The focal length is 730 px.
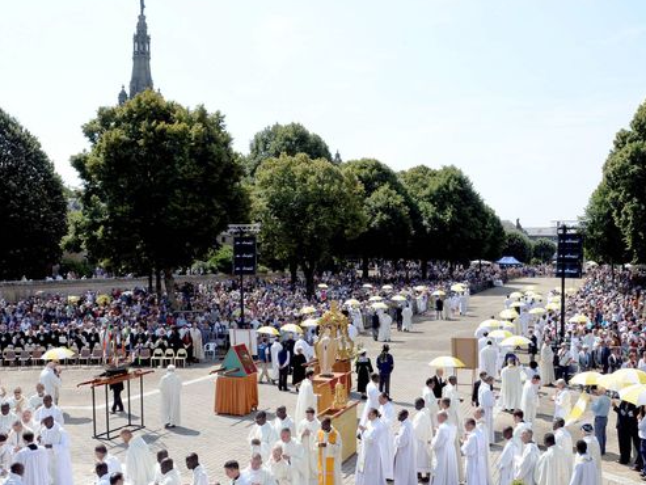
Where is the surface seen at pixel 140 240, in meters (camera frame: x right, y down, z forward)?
(-9.19, -0.10, 37.15)

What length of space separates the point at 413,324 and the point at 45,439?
30.2 m

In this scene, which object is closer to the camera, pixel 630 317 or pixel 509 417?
pixel 509 417

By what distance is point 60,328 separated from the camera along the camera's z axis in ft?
100

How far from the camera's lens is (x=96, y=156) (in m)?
37.6

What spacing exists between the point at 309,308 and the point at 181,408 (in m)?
14.4

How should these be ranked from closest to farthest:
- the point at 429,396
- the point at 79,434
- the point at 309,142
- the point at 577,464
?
1. the point at 577,464
2. the point at 429,396
3. the point at 79,434
4. the point at 309,142

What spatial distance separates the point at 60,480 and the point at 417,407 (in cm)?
654

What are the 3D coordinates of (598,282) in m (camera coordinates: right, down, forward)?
(23.08, 3.35, 60.26)

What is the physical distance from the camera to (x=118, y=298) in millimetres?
42853

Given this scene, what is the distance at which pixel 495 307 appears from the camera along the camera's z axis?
51144mm

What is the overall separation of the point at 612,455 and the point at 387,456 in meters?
5.49

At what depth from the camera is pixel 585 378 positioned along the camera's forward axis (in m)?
15.5

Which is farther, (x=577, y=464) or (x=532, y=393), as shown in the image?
(x=532, y=393)

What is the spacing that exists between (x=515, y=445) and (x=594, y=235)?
164 ft

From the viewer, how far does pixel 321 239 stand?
160 ft

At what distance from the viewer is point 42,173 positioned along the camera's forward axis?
4082cm

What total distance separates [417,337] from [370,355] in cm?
625

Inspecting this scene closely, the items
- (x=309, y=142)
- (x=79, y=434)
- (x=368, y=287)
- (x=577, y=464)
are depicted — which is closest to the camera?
(x=577, y=464)

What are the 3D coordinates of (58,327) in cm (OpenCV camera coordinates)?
(-1091, 349, 3043)

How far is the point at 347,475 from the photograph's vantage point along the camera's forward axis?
14.5 m

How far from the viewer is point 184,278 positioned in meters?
57.3

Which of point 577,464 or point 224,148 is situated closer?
point 577,464
